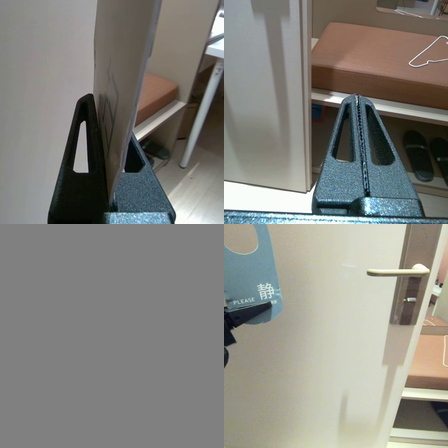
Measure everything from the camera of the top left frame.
> For this image, determine the depth of the surface at (214, 159). (Unit: centimetres) Answer in JSON.
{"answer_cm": 149.1}
> The sign @ (121, 69): less than 5 centimeters from camera? Answer in JSON.
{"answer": false}
> From where this photo was taken, how far away is the surface at (200, 191), in centimetres? Answer in JSON.
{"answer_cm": 128.3}
> In the actual world, the sign @ (121, 69) is how far from the surface at (114, 155), in centimetres? Answer in JSON.
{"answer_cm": 3.0}
> What's the distance from my viewpoint to the surface at (154, 157), in centimetres? Answer in JSON.
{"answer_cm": 133.1}
> Let me know how far beyond the surface at (127, 105) the surface at (218, 42) sits along the viewing direction. (Unit: centimetres) Answer in JSON.
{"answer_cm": 101.1}
> distance from camera to the surface at (38, 56), in centimetres? Answer in JSON.
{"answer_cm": 28.8}
